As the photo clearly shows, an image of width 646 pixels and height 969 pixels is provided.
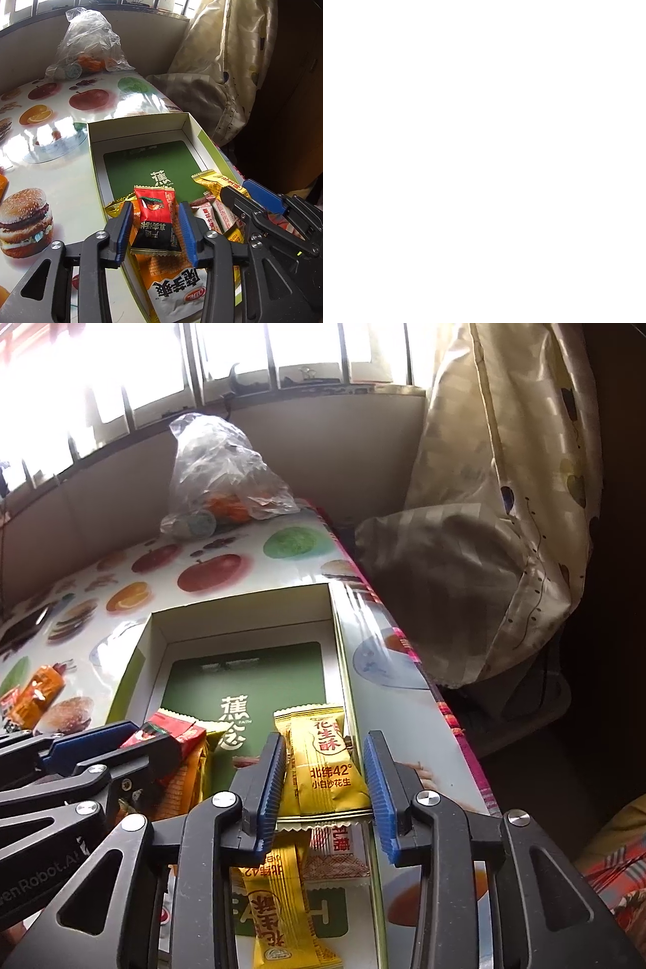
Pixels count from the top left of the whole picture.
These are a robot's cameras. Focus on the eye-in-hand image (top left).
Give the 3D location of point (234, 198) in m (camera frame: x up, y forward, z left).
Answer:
(-0.033, 0.125, -0.067)

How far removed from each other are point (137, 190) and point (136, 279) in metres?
0.080

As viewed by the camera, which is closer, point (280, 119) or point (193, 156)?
point (193, 156)

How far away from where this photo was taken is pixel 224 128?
1.688 feet

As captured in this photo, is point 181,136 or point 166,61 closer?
point 181,136

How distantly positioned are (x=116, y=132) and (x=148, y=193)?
0.099 metres

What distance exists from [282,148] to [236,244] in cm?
80.1

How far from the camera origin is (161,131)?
22.8cm

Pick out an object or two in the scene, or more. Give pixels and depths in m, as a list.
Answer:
- red-and-black packet [156,220]: 0.109 m
- counter [61,159]: 0.170 m
- open box [135,125]: 0.198 m

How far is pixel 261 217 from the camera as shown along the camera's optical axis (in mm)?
90

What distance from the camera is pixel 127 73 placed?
0.357 m

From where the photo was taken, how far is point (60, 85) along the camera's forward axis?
28.3 centimetres

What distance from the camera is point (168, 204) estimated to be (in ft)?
0.419

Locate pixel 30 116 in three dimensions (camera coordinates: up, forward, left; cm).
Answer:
(9.1, 20.4, 24.8)

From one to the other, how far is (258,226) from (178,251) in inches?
2.45

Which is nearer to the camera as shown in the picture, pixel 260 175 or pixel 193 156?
pixel 193 156

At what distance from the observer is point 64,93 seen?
26.1 cm

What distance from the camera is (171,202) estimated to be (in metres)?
0.131
